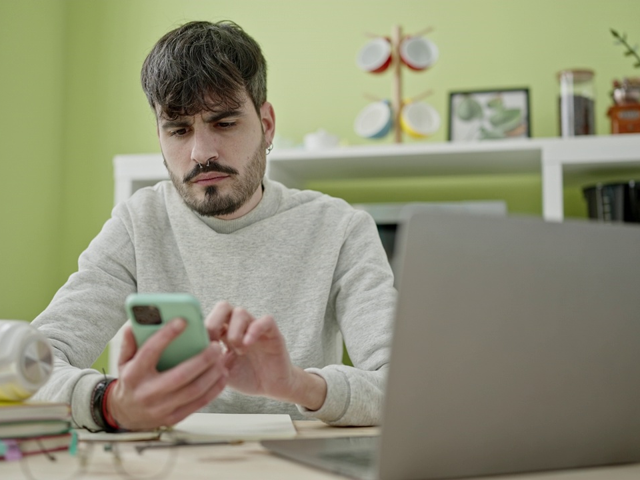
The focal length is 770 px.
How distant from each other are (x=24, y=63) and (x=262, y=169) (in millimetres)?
1634

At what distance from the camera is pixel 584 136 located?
7.71ft

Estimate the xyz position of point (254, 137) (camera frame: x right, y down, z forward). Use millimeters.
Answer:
(-127, -198, 1489)

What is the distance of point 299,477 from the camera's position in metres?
0.62

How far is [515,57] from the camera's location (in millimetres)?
2692

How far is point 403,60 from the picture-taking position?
254 centimetres

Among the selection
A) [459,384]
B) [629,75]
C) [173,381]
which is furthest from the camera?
[629,75]

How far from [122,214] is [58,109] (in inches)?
65.5

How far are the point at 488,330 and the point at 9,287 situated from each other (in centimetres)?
240

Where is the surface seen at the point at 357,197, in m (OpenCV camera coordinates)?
(0.13, -0.15, 2.75)

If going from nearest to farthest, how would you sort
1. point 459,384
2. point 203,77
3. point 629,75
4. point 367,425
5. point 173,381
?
point 459,384
point 173,381
point 367,425
point 203,77
point 629,75

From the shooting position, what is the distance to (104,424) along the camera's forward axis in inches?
36.1

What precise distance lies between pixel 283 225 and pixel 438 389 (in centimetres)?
99

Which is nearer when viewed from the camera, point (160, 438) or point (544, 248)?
point (544, 248)

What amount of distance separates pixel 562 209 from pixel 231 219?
3.79 feet

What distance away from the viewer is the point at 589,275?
624 millimetres

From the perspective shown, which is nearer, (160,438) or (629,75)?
(160,438)

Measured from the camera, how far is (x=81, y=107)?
3.02 metres

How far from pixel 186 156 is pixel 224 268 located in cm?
23

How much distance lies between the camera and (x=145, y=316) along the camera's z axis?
0.71 meters

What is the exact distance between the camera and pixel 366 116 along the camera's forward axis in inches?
102

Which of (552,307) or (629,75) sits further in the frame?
(629,75)

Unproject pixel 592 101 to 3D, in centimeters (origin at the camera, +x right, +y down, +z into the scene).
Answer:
(85, -43, 241)
